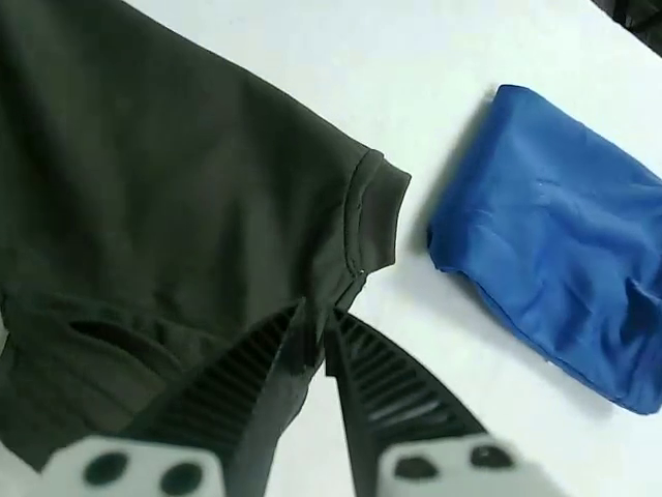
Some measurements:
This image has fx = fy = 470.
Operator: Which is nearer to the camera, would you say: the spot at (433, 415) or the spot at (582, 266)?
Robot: the spot at (433, 415)
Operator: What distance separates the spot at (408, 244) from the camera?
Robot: around 255 mm
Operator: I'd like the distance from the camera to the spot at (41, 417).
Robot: around 187 mm
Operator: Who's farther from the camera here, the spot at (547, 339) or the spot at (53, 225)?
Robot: the spot at (547, 339)
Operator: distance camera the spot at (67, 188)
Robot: around 207 mm
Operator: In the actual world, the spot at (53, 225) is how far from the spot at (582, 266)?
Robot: around 267 mm
